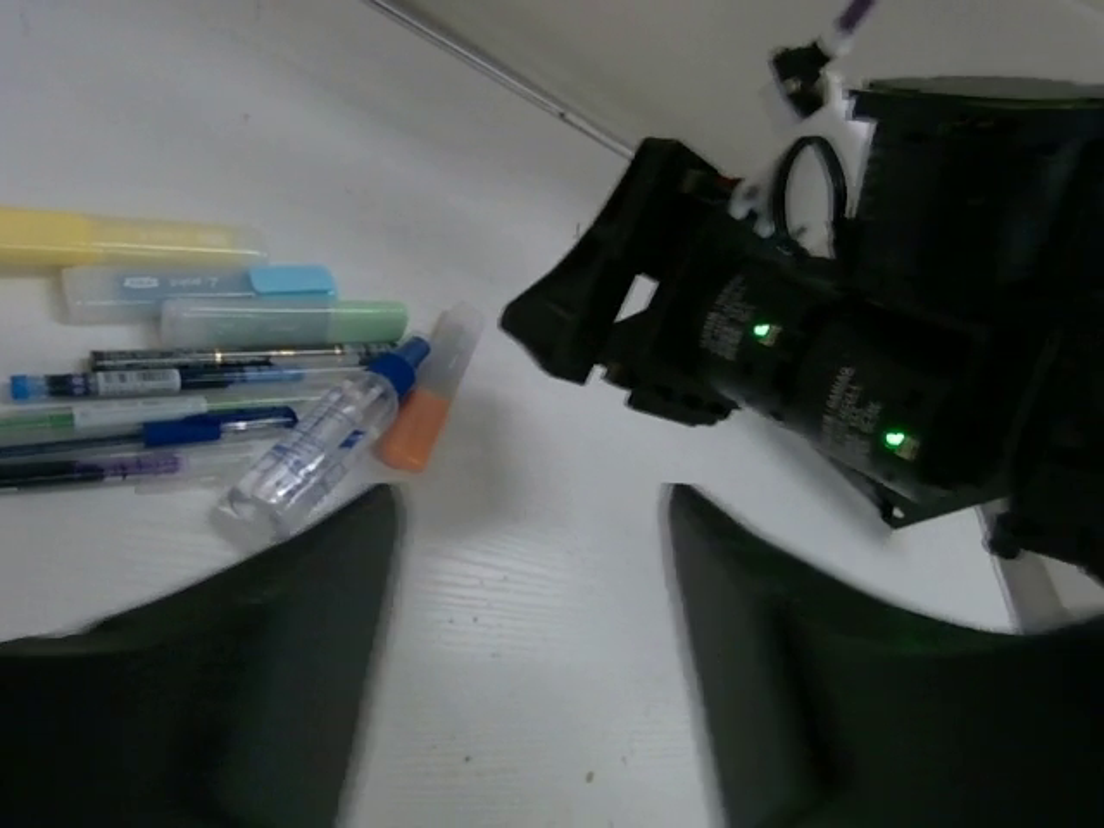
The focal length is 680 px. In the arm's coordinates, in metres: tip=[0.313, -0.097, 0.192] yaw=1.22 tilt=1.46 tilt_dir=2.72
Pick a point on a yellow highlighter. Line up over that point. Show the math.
Yellow highlighter: pixel (37, 237)
Where the gripper would land: (289, 655)
Offset right in the picture ~ -0.136 m
Offset up in the picture ~ 0.141 m
Picture right, in the arm's axes = (cos(yaw), sin(yaw)) = (cos(1.22), sin(1.22)) = (0.344, 0.939)
Picture up, in the arm's axes = (-sin(yaw), cos(yaw)) = (-0.939, 0.344)
Move = offset right * picture right + offset up * picture up = -0.136 * (0.344, 0.939) + 0.141 * (-0.939, 0.344) = (-0.179, -0.079) m
Target = tip + move = (0.313, -0.097) + (-0.179, -0.079) = (0.134, -0.176) m
Distance to move = sqrt((-0.179)**2 + (-0.079)**2) = 0.196 m
Lined up before the move (within 0.02 m)? 0.196 >= 0.02, so no
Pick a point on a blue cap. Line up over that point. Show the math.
Blue cap: pixel (397, 366)
Where the gripper would land: (289, 655)
Offset right in the picture ~ 0.019 m
Offset up in the picture ~ 0.138 m
Picture right, in the arm's axes = (cos(yaw), sin(yaw)) = (cos(1.22), sin(1.22)) = (0.344, 0.939)
Picture up, in the arm's axes = (-sin(yaw), cos(yaw)) = (-0.939, 0.344)
Move = offset right * picture right + offset up * picture up = 0.019 * (0.344, 0.939) + 0.138 * (-0.939, 0.344) = (-0.123, 0.065) m
Target = tip + move = (0.313, -0.097) + (-0.123, 0.065) = (0.190, -0.032) m
Distance to move = sqrt((-0.123)**2 + 0.065**2) = 0.139 m
Lined up before the move (within 0.02 m)? 0.139 >= 0.02, so no
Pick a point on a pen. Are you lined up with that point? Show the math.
Pen: pixel (335, 354)
Where the gripper would land: (289, 655)
Offset right in the picture ~ -0.009 m (measured parallel to the ground, though from here the point appears right of the landing spot)
Offset up in the picture ~ 0.145 m
Picture right, in the arm's axes = (cos(yaw), sin(yaw)) = (cos(1.22), sin(1.22)) = (0.344, 0.939)
Picture up, in the arm's axes = (-sin(yaw), cos(yaw)) = (-0.939, 0.344)
Move = offset right * picture right + offset up * picture up = -0.009 * (0.344, 0.939) + 0.145 * (-0.939, 0.344) = (-0.139, 0.041) m
Target = tip + move = (0.313, -0.097) + (-0.139, 0.041) = (0.174, -0.056) m
Distance to move = sqrt((-0.139)**2 + 0.041**2) = 0.145 m
Lined up (within 0.02 m)? 0.145 >= 0.02, so no
